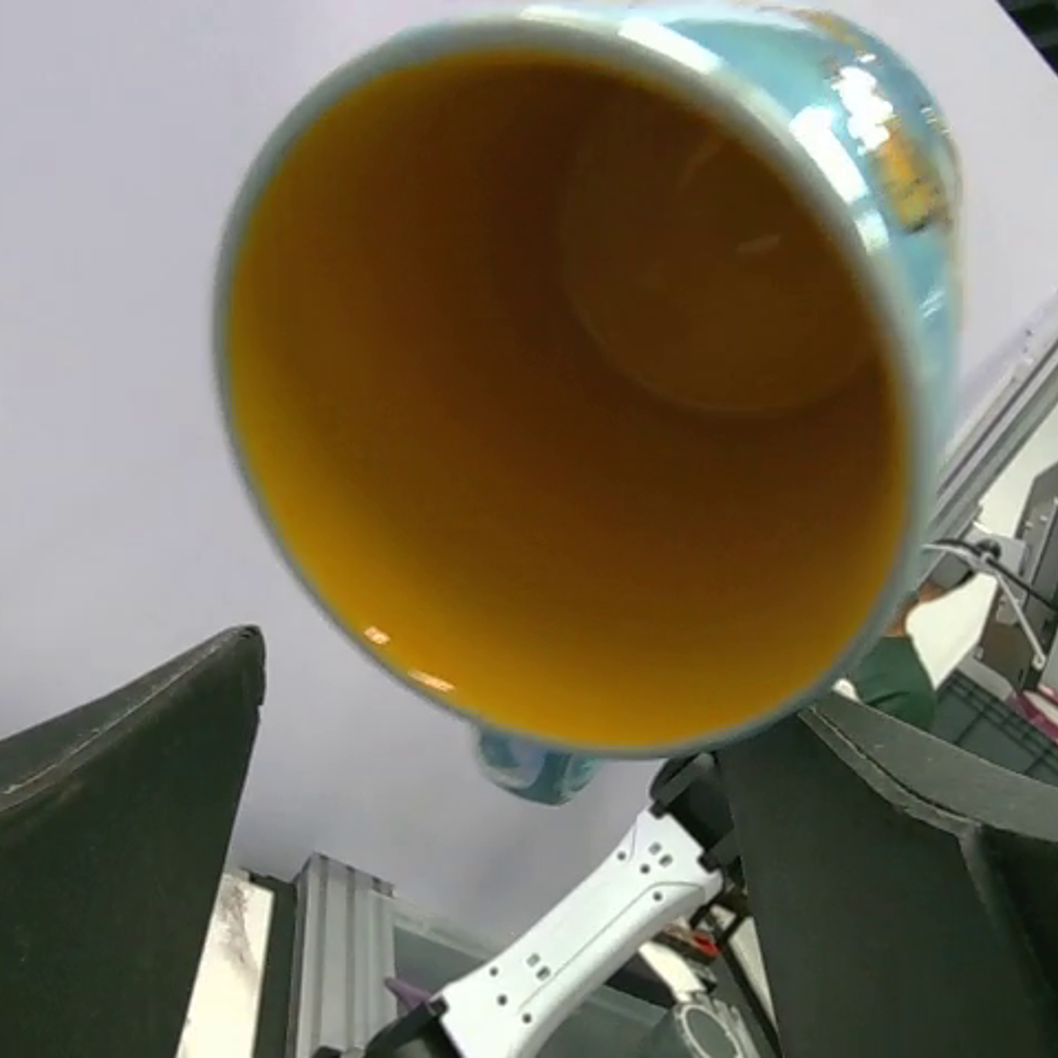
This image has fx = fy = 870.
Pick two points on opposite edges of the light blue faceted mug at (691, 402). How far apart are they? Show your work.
Real size ≈ 7.8 cm
Edge pixels: (225, 402), (948, 402)
Size in the image = 948 - 225 = 723 px
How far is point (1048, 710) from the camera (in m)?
2.481
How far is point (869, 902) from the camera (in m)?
0.082
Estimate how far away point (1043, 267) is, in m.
0.738
